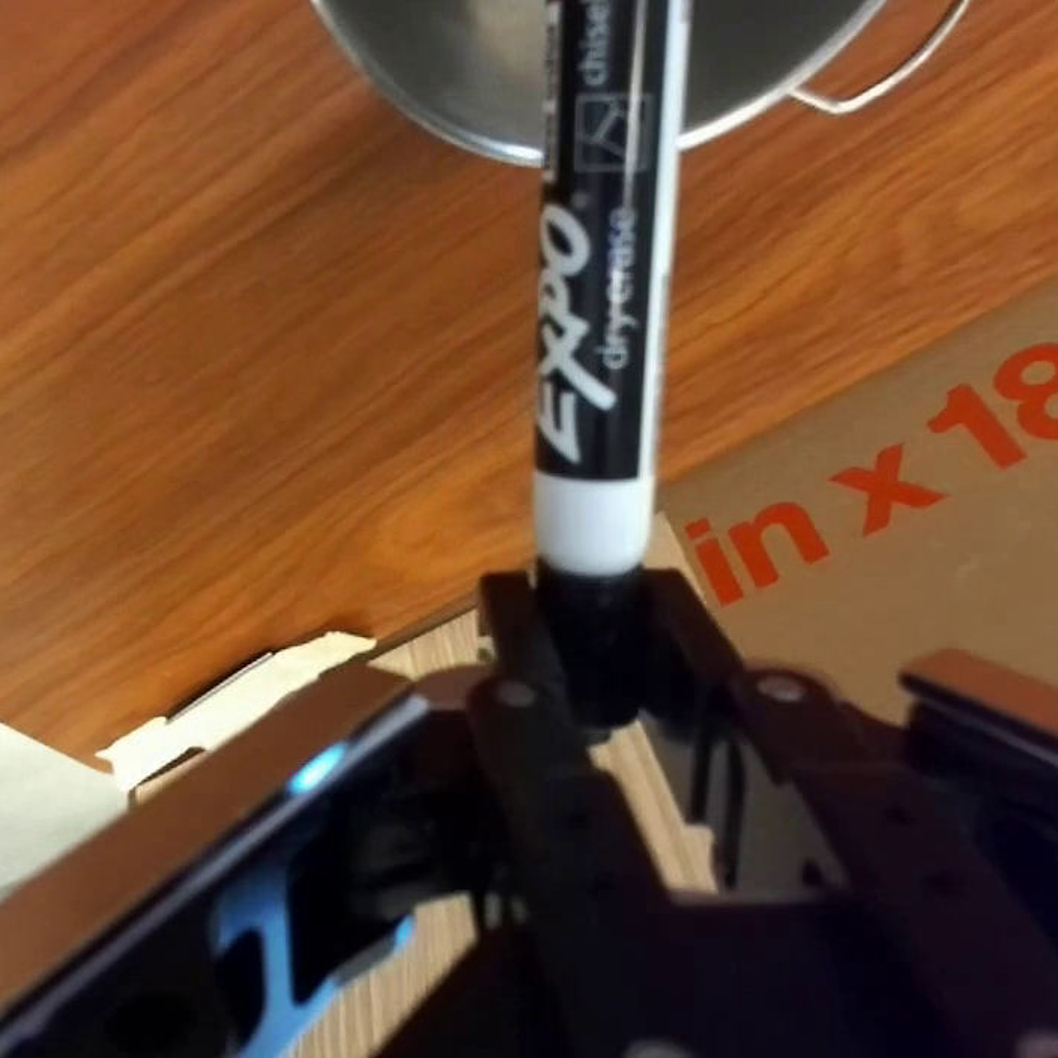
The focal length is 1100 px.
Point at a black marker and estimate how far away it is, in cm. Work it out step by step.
Position in the image: (601, 290)
Opposite edges: (538, 346), (664, 354)
Apparent span = √((664 − 538)² + (354 − 346)²) = 126 px
Real span ≈ 1.6 cm
Depth = focal length × real span ÷ apparent span = 1100 × 1.6 ÷ 126 = 14.0 cm
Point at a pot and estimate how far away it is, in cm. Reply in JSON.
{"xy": [453, 65], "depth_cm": 18.2}
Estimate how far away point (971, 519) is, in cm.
26.8
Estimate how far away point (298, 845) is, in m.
0.102
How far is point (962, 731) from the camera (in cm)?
11.8
